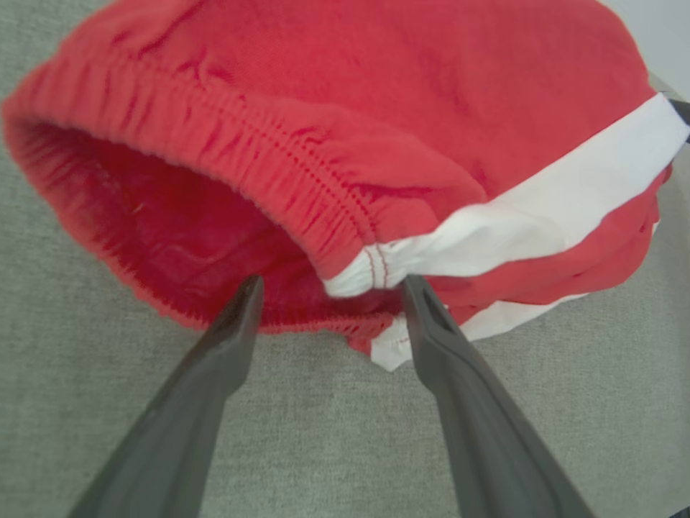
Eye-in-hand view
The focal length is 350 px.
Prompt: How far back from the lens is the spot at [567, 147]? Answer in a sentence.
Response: The z-distance from the camera to the spot at [567, 147] is 5.8 inches.

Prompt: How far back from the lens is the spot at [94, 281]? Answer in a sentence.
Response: The z-distance from the camera to the spot at [94, 281] is 3.6 inches.

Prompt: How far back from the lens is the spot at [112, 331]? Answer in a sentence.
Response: The z-distance from the camera to the spot at [112, 331] is 3.6 inches.

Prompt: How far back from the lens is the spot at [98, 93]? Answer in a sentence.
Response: The z-distance from the camera to the spot at [98, 93] is 2.4 inches.

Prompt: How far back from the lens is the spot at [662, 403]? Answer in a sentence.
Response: The z-distance from the camera to the spot at [662, 403] is 8.5 inches.

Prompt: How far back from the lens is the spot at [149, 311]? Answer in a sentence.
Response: The z-distance from the camera to the spot at [149, 311] is 3.8 inches.

